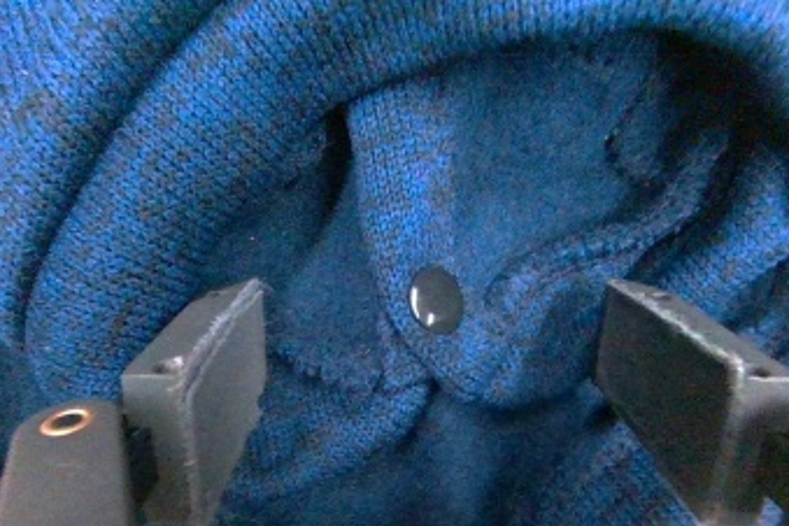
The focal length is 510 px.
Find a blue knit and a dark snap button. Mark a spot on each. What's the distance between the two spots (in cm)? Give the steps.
Blue knit: at (545, 150), depth ≈ 11.2 cm
Dark snap button: at (436, 301), depth ≈ 10.5 cm
Difference in the image plane ≈ 4.2 cm
Depth difference = 11.2 - 10.5 = 0.7 cm
Total distance = sqrt(difference in the image plane^2 + depth difference^2) = sqrt(4.2^2 + 0.7^2) = 4.3 cm
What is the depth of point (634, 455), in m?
0.092
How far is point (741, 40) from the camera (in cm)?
8.9
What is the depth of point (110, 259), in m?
0.089
